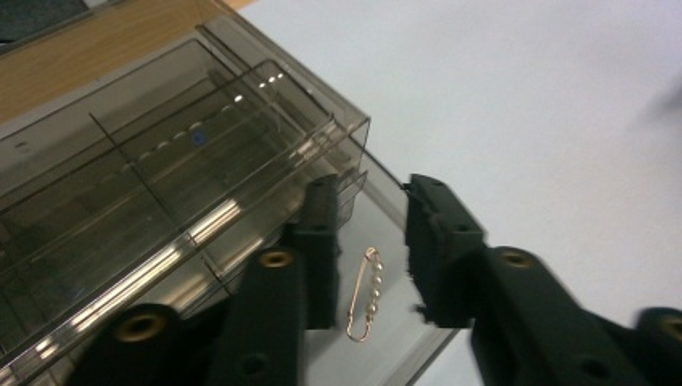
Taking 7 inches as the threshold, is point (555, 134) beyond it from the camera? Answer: yes
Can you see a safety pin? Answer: yes
